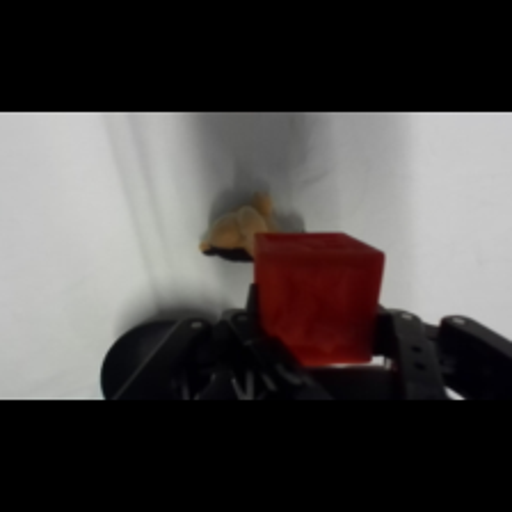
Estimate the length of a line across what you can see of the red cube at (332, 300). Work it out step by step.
Actual size ≈ 5.2 cm
Opposite edges: (259, 300), (378, 300)
Size in pixels = 378 − 259 = 119 px
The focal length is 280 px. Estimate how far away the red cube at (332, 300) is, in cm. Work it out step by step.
Distance = focal length × actual size ÷ size in pixels = 280 × 5.2 ÷ 119 = 12.2 cm
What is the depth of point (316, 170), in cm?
32.0
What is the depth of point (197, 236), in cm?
33.5
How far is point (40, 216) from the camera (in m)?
0.32
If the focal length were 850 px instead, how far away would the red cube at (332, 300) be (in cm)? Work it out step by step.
Distance = focal length × actual size ÷ size in pixels = 850 × 5.2 ÷ 119 = 37.1 cm
